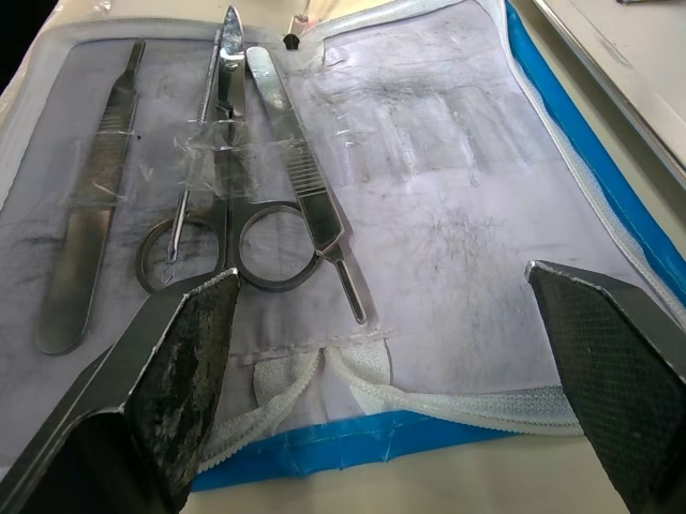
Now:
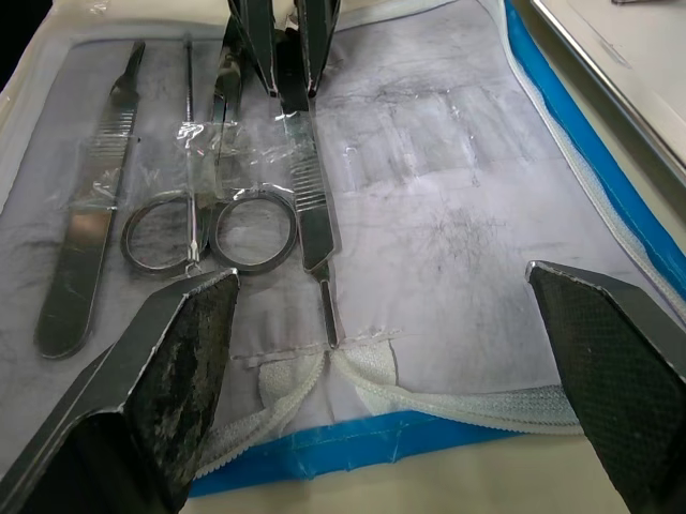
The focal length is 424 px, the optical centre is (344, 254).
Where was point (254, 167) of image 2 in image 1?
[254, 163]
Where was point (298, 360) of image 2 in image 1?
[293, 358]
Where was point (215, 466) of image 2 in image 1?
[210, 464]
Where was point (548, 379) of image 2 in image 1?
[543, 380]
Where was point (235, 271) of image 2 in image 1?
on the gripper
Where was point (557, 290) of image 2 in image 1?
on the gripper
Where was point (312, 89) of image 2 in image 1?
moved
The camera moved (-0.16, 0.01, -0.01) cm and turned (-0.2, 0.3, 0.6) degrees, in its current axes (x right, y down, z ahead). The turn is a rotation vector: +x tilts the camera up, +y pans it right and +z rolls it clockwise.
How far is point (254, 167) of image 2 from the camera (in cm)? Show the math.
In image 1: (254, 163)
Lens distortion: small
Corrected for the turn = (254, 163) rotated by (0.2, -0.3, -0.6) degrees = (251, 162)
Parallax in y = 162 − 167 = -5 px, too small to triangulate
Depth ≈ 12.6 cm
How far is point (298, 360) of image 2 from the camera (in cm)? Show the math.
In image 1: (293, 358)
Lens distortion: small
Corrected for the turn = (293, 358) rotated by (0.2, -0.3, -0.6) degrees = (292, 357)
Parallax in x = 292 − 298 = -6 px, too small to triangulate
Depth ≈ 9.5 cm
